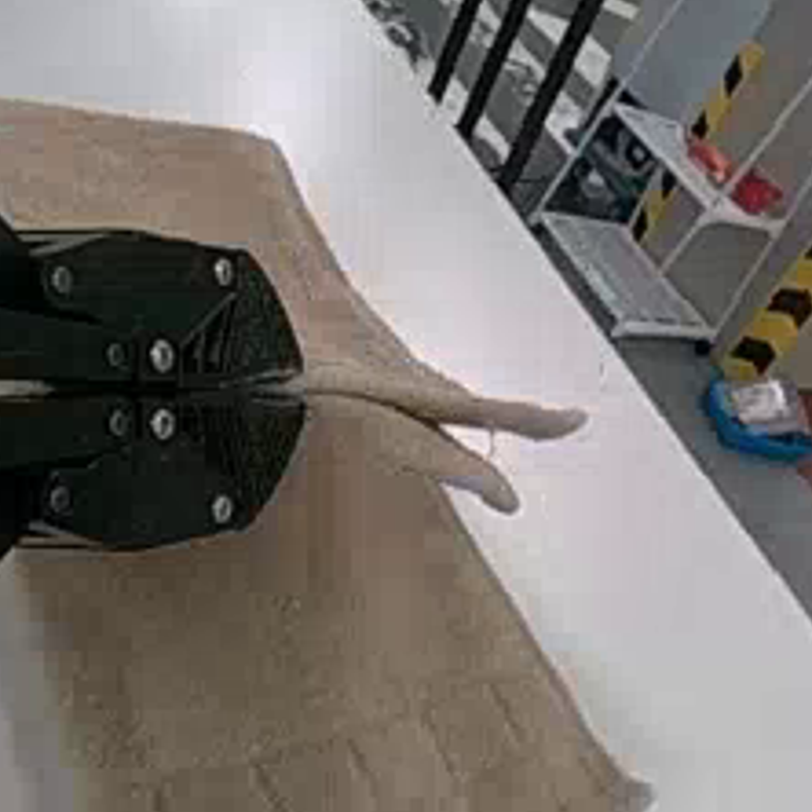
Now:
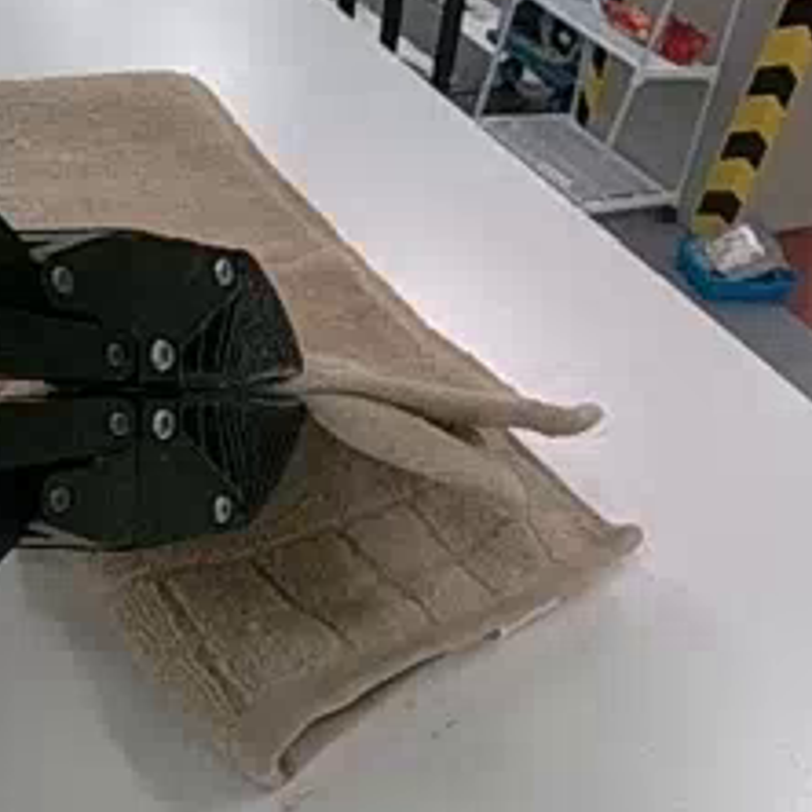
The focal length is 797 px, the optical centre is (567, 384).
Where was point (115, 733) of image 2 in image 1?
out of view
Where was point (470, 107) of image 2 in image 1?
[531, 198]
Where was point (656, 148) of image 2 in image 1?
[707, 283]
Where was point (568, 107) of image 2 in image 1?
[627, 219]
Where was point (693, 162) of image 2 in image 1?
[738, 304]
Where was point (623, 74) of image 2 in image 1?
[691, 210]
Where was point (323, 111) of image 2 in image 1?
[439, 277]
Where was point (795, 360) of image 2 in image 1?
[798, 529]
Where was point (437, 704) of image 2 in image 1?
out of view
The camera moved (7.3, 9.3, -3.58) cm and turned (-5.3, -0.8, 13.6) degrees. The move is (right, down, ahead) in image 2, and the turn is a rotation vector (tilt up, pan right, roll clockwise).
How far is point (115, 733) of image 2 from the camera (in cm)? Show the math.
Same point in image 1: out of view, so can't triangulate
Depth by eye ≈ 21.9 cm
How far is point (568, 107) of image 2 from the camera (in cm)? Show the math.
Same point in image 1: (627, 219)
Lens distortion: small
Corrected for the turn = (627, 219) rotated by (5.3, 0.8, -13.6) degrees = (589, 130)
Shift in y = 130 − 107 = 23 px
Pixels from centre = 130 − 384 = -254 px
Depth = (focal length × move down − pixels from centre × move ahead) ÷ shift = (797 × 9.3 − (-254) × (-3.58)) ÷ 23 = (7412.1 − 909.32) ÷ 23 = 6502.78 ÷ 23 = 282.7 cm
